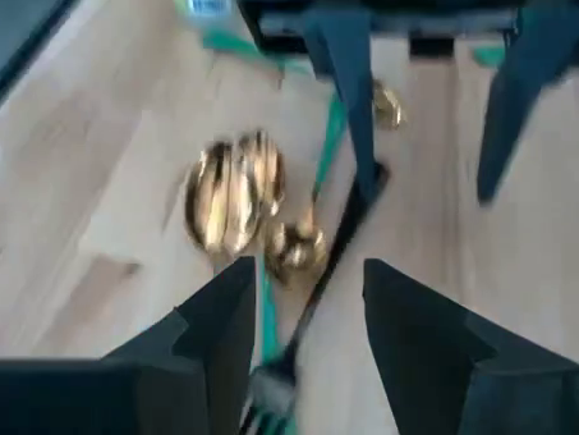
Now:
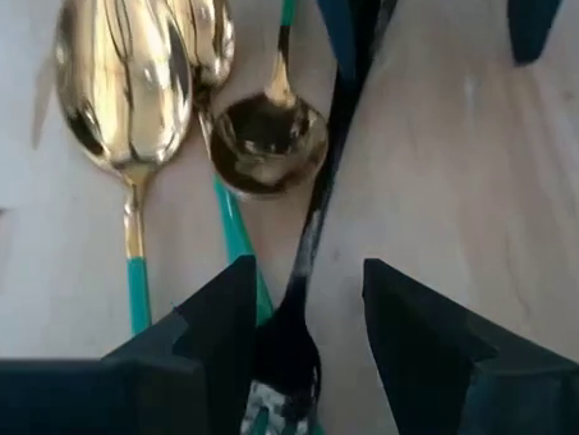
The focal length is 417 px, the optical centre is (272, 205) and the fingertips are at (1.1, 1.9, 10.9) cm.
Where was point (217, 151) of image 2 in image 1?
[267, 256]
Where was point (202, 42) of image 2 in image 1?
[267, 192]
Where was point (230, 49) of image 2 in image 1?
[282, 197]
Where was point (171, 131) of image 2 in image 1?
[245, 235]
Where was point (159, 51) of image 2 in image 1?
[246, 197]
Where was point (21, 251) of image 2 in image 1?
[147, 292]
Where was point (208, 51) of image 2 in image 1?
[270, 197]
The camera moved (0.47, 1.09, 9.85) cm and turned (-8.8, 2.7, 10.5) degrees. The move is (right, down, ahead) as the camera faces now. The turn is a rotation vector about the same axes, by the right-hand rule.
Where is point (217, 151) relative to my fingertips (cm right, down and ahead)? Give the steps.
Same point in image 1: (267, 256)
Lens distortion: small
Without the rotation = (267, 256) rotated by (8.8, -2.7, -10.5) degrees = (251, 194)
Shift in y = 194 − 151 = 43 px
Pixels from centre = 194 − 205 = -11 px
Depth = (focal length × move down − pixels from centre × move ahead) ÷ shift = (417 × 1.09 − (-11) × 9.85) ÷ 43 = (454.53 − (-108.35)) ÷ 43 = 562.88 ÷ 43 = 13.1 cm
Right of the camera = (x − centre x) × depth ÷ focal length = (217 − 272) × 13.1 ÷ 417 = -1.7 cm
Down from the camera = (y − centre y) × depth ÷ focal length = (151 − 205) × 13.1 ÷ 417 = -1.7 cm
Offset = (right, down, depth) − fingertips = (-1.7, -1.7, 13.1) − (1.1, 1.9, 10.9) = (-2.8, -3.6, 2.2) cm
Would closing now pinch that exact spot? no
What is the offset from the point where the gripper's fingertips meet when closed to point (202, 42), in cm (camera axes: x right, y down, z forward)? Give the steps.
Same point in image 1: (267, 192)
Lens distortion: small
Without the rotation = (267, 192) rotated by (8.8, -2.7, -10.5) degrees = (239, 130)
Shift in y = 130 − 42 = 88 px
Pixels from centre = 130 − 205 = -75 px
Depth = (focal length × move down − pixels from centre × move ahead) ÷ shift = (417 × 1.09 − (-75) × 9.85) ÷ 88 = (454.53 − (-738.75)) ÷ 88 = 1193.28 ÷ 88 = 13.6 cm
Right of the camera = (x − centre x) × depth ÷ focal length = (202 − 272) × 13.6 ÷ 417 = -2.3 cm
Down from the camera = (y − centre y) × depth ÷ focal length = (42 − 205) × 13.6 ÷ 417 = -5.3 cm
Offset = (right, down, depth) − fingertips = (-2.3, -5.3, 13.6) − (1.1, 1.9, 10.9) = (-3.4, -7.2, 2.7) cm
Would closing now pinch that exact spot? no
